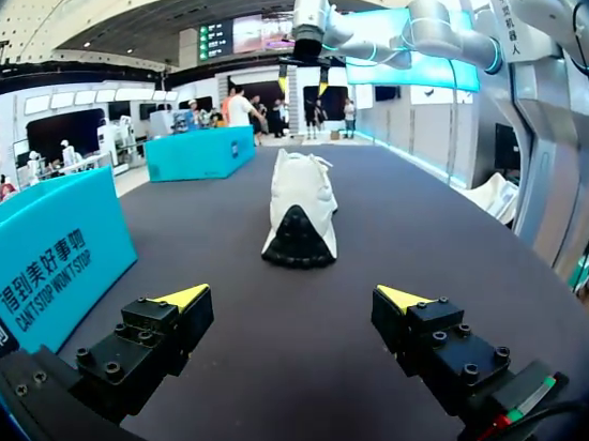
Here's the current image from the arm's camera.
the shoe at pixel <301, 240>, width
(A) 71 millimetres
(B) 41 millimetres
(C) 23 millimetres
Answer: A
How long is the shoe at pixel <301, 240>?
(A) 35 millimetres
(B) 129 millimetres
(C) 18 millimetres
(D) 67 millimetres
Answer: B
